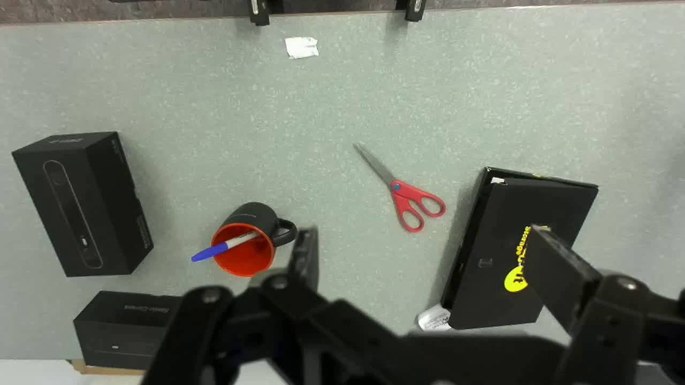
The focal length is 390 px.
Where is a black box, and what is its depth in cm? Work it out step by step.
Position in the image: (72, 166)
Edges: (61, 134), (110, 274)
Size in pixels = √((110 − 61)² + (274 − 134)²) = 148 px
Real size ≈ 21.4 cm
Depth = focal length × real size / size in pixels = 390 × 21.4 / 148 = 56.4 cm
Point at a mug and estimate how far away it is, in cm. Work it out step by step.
Position in the image: (246, 258)
Edges: (223, 269), (275, 212)
Size in pixels = √((275 − 223)² + (269 − 212)²) = 77 px
Real size ≈ 10.9 cm
Depth = focal length × real size / size in pixels = 390 × 10.9 / 77 = 55.2 cm
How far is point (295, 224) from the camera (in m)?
0.632
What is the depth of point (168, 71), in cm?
53.5
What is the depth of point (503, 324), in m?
0.668
